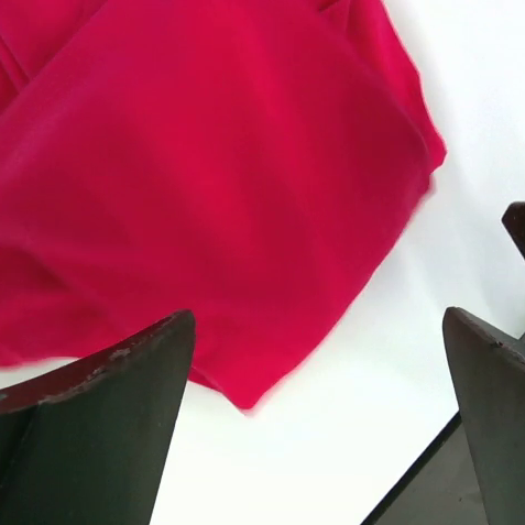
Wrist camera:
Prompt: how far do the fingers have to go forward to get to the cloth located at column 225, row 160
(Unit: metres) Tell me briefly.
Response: 0.091 metres or so.

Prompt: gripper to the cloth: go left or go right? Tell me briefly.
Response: Left, that's it.

